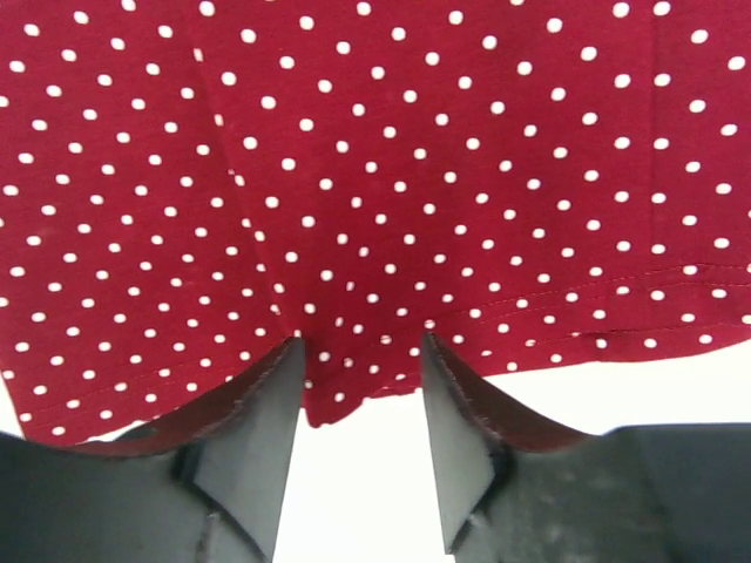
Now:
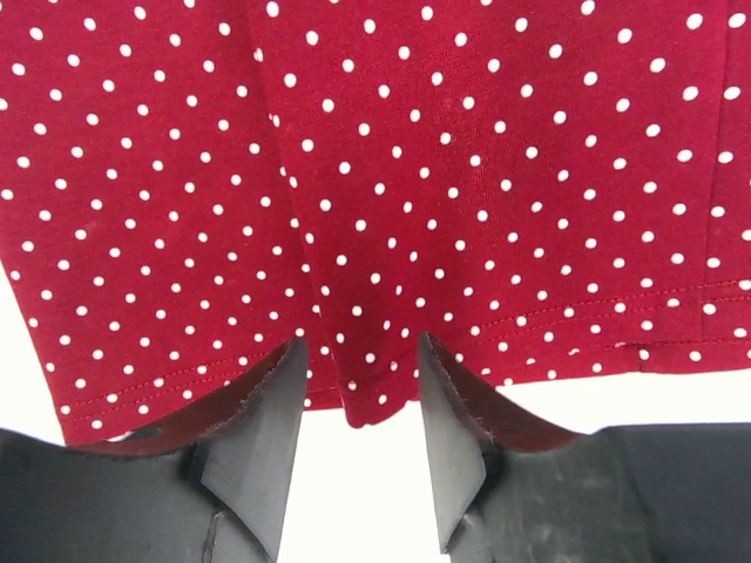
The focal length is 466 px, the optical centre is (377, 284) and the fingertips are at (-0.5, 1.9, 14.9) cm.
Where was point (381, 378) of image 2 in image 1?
[337, 375]
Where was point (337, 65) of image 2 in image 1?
[275, 62]
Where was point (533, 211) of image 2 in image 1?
[479, 203]
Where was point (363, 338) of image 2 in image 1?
[318, 336]
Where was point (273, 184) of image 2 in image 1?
[224, 185]
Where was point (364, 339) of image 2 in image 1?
[319, 337]
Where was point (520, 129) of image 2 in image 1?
[461, 121]
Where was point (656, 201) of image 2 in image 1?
[599, 189]
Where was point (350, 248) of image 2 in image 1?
[299, 245]
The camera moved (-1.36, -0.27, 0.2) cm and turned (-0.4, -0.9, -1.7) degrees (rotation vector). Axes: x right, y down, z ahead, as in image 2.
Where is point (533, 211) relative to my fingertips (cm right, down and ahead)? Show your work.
Match in image 1: (479, 203)
Lens distortion: small
Without the rotation = (479, 203) rotated by (0.4, 0.9, 1.7) degrees = (489, 203)
Parallax in x = 489 - 533 = -44 px
Pixels from centre = 489 - 377 = 112 px
Depth = (focal length · move right - pixels from centre · move ahead) / parallax = (466 · (-1.36) - 112 · 0.2) / (-44) = (-633.76 - 22.4) / (-44) = -656.16 / (-44) = 14.9 cm
Right of the camera = (x - centre x) · depth / focal length = (533 - 377) · 14.9 / 466 = 5.0 cm
Down from the camera = (y - centre y) · depth / focal length = (211 - 284) · 14.9 / 466 = -2.3 cm
Offset = (right, down, depth) - fingertips = (5.0, -2.3, 14.9) - (-0.5, 1.9, 14.9) = (5.5, -4.2, 0.0) cm
Between the fingers? no
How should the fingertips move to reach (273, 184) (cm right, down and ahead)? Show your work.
Match in image 1: (224, 185)
Lens distortion: small
Without the rotation = (224, 185) rotated by (0.4, 0.9, 1.7) degrees = (235, 178)
Parallax in x = 235 - 273 = -38 px
Pixels from centre = 235 - 377 = -142 px
Depth = (focal length · move right - pixels from centre · move ahead) / parallax = (466 · (-1.36) - (-142) · 0.2) / (-38) = (-633.76 - (-28.4)) / (-38) = -605.36 / (-38) = 15.9 cm
Right of the camera = (x - centre x) · depth / focal length = (273 - 377) · 15.9 / 466 = -3.5 cm
Down from the camera = (y - centre y) · depth / focal length = (184 - 284) · 15.9 / 466 = -3.4 cm
Offset = (right, down, depth) - fingertips = (-3.5, -3.4, 15.9) - (-0.5, 1.9, 14.9) = (-3.0, -5.3, 1.0) cm
Between the fingers? no
